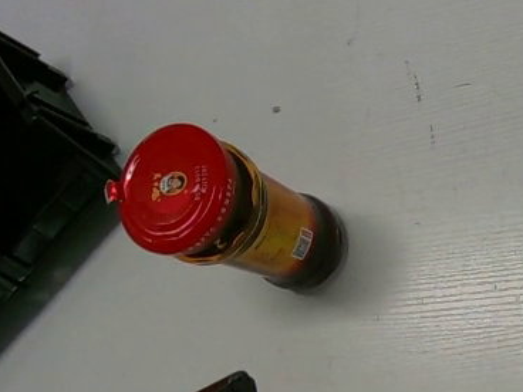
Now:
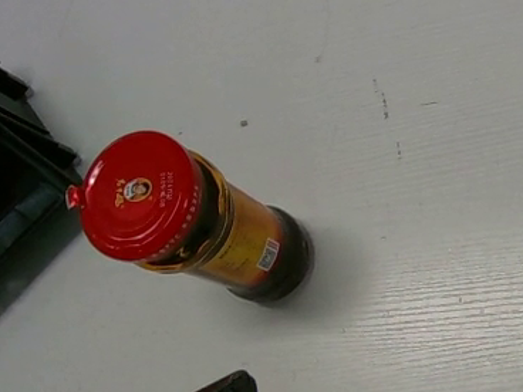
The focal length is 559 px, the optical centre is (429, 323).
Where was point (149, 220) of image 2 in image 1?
[185, 213]
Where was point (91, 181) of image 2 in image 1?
[128, 176]
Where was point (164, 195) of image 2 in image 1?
[198, 188]
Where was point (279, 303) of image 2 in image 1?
[314, 291]
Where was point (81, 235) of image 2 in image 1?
[121, 226]
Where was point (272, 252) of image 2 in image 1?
[306, 241]
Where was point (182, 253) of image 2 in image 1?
[219, 244]
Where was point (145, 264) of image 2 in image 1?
[183, 257]
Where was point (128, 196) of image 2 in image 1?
[164, 190]
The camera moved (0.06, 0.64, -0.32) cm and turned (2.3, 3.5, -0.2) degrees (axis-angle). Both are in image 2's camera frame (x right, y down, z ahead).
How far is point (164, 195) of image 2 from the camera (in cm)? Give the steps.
In image 1: (198, 188)
Lens distortion: small
Corrected for the turn = (198, 188) rotated by (-2.3, -3.5, 0.2) degrees = (160, 207)
Disparity in y = 207 − 195 = 12 px
Pixels from centre = 207 − 323 = -116 px
Depth = (focal length × move down − pixels from centre × move ahead) / disparity = (559 × 0.64 − (-116) × (-0.32)) / 12 = (357.76 − 37.12) / 12 = 320.64 / 12 = 26.7 cm
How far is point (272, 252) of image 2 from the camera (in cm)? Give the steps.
In image 1: (306, 241)
Lens distortion: small
Corrected for the turn = (306, 241) rotated by (-2.3, -3.5, 0.2) degrees = (271, 262)
Disparity in y = 262 − 252 = 10 px
Pixels from centre = 262 − 323 = -61 px
Depth = (focal length × move down − pixels from centre × move ahead) / disparity = (559 × 0.64 − (-61) × (-0.32)) / 10 = (357.76 − 19.52) / 10 = 338.24 / 10 = 33.8 cm
